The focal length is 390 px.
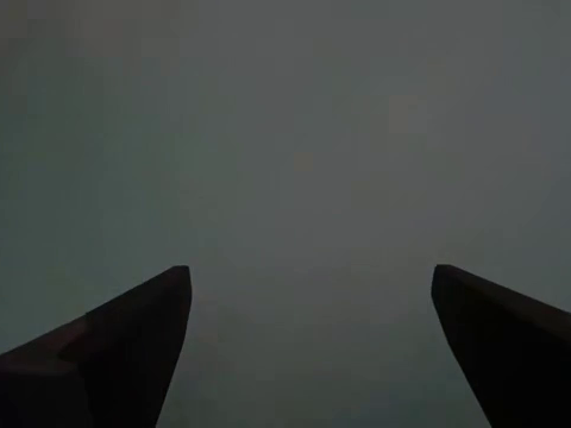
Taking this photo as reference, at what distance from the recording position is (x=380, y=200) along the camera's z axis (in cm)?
16.8

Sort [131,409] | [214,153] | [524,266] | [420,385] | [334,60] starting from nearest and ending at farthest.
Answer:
1. [131,409]
2. [420,385]
3. [524,266]
4. [214,153]
5. [334,60]

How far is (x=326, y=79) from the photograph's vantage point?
212 mm

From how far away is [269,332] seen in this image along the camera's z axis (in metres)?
0.136

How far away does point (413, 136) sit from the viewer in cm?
18.9

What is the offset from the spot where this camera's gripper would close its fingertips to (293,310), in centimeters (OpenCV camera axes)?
(-0.5, 1.5, 3.1)

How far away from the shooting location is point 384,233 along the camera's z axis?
159 mm

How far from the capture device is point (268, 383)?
127 millimetres

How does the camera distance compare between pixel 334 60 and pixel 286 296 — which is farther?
pixel 334 60

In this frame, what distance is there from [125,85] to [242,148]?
80mm

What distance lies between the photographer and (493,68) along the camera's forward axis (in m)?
0.219

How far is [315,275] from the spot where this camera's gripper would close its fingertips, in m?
0.039

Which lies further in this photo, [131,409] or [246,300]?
[246,300]

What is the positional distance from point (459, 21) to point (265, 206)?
185mm

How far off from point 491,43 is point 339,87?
10.4 centimetres

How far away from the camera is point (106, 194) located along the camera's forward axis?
0.167 meters

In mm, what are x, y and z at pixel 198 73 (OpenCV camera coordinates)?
(-48, -78, 212)

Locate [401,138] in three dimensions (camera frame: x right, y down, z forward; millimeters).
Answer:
(56, -37, 188)

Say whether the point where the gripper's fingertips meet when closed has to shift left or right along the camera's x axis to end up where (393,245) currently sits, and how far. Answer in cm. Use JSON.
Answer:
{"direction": "right", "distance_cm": 3.5}

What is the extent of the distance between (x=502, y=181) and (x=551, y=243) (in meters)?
0.033

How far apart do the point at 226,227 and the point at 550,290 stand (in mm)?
127

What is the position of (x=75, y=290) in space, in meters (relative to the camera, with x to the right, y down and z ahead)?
(-0.079, 0.029, 0.142)

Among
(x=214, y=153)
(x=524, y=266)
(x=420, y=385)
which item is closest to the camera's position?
(x=420, y=385)

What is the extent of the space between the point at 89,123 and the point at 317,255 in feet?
0.432

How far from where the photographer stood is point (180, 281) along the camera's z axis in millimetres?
97

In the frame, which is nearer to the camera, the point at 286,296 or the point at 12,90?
the point at 286,296

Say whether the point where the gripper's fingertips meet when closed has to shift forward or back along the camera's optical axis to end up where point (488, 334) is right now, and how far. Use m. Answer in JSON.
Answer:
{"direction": "back", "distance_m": 0.027}
